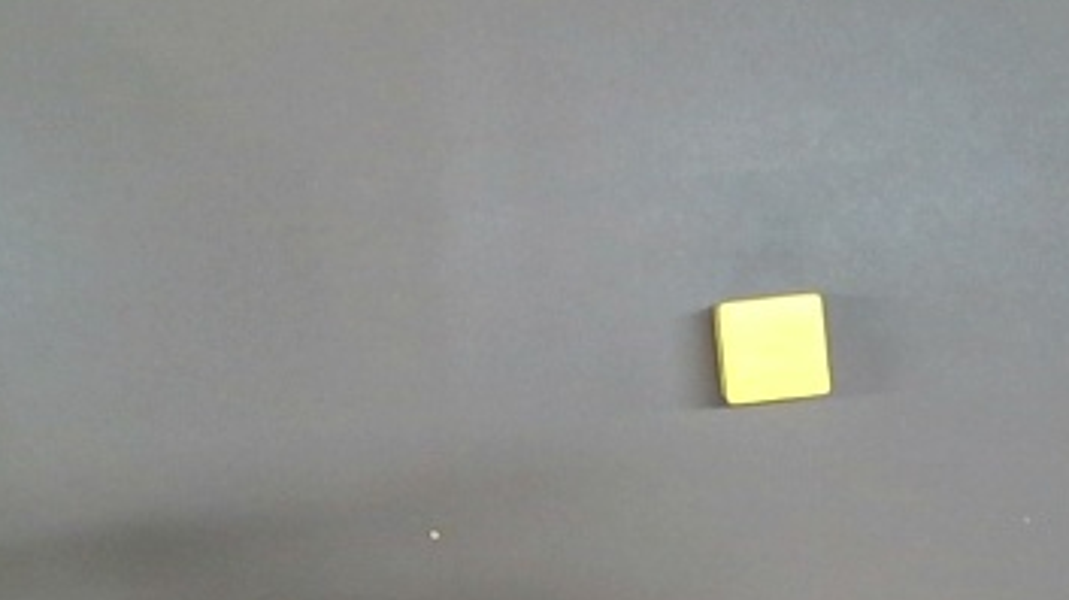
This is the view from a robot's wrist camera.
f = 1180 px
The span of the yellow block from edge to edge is 0.053 meters.
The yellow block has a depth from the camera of 0.573 meters.
